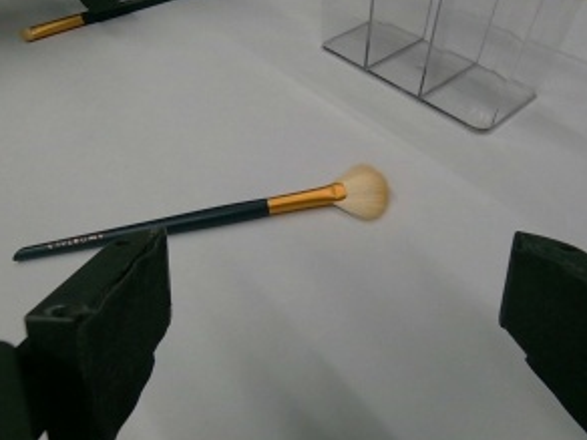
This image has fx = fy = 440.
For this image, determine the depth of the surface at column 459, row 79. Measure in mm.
approximately 224 millimetres
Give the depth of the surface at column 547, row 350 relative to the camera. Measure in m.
approximately 0.08 metres
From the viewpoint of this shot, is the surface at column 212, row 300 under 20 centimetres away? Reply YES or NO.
YES
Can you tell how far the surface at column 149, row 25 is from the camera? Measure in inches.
approximately 13 inches
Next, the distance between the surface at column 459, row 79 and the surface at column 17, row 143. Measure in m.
approximately 0.24 metres
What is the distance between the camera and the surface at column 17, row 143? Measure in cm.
approximately 24 centimetres
